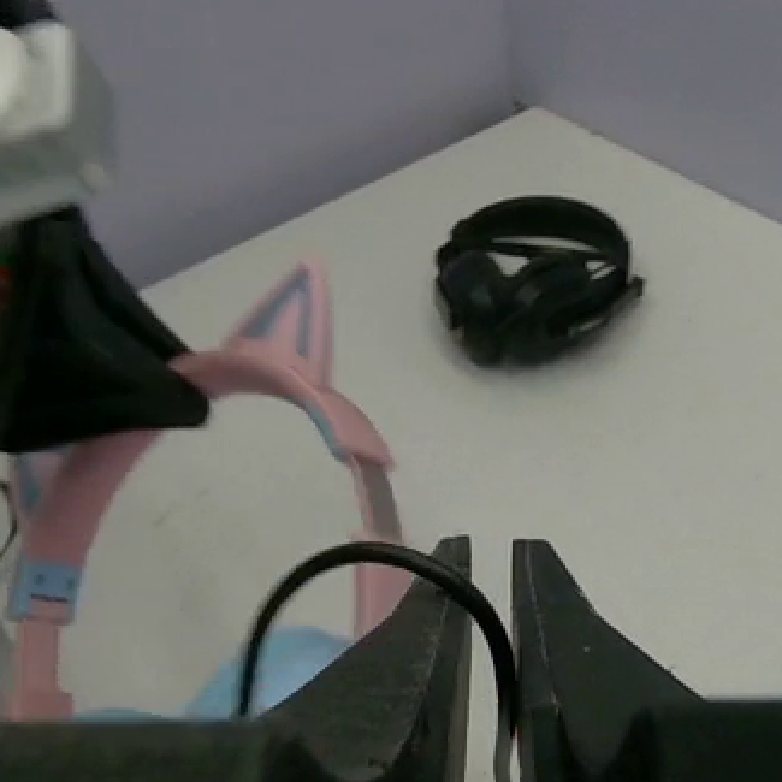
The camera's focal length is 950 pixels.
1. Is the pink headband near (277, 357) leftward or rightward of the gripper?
Left
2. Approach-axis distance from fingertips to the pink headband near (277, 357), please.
14.9 centimetres
